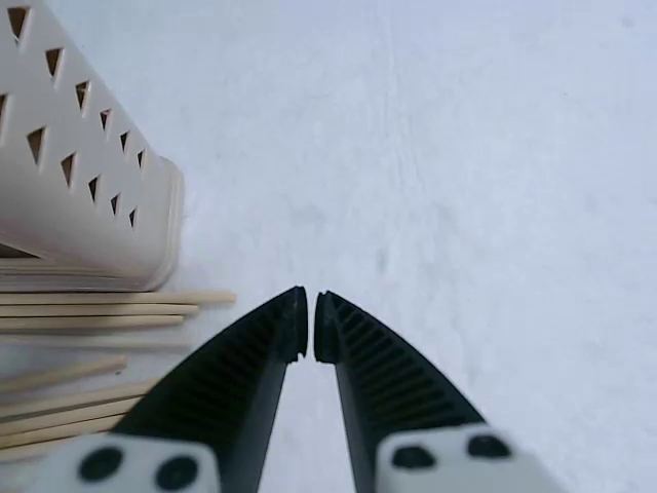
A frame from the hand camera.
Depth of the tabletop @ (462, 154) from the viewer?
248 mm

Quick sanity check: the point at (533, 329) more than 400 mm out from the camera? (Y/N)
N

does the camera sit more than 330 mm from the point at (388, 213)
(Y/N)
N

